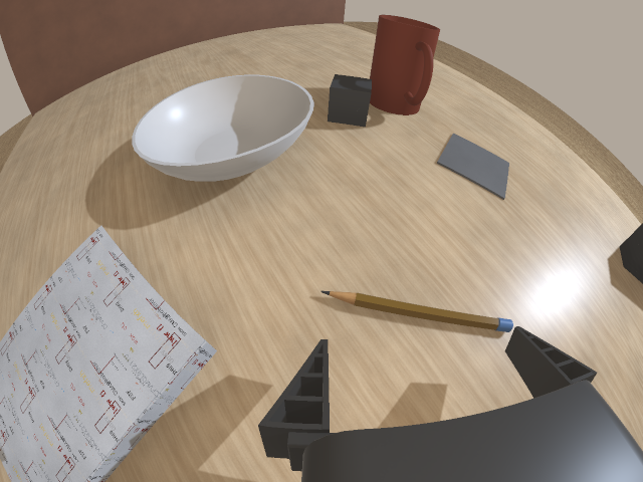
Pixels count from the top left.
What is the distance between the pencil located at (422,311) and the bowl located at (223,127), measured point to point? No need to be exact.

25cm

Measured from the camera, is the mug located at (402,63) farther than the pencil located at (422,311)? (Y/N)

Y

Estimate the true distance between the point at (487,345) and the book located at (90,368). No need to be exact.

24cm

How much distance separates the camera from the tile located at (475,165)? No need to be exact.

26cm

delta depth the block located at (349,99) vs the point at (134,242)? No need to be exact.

8cm

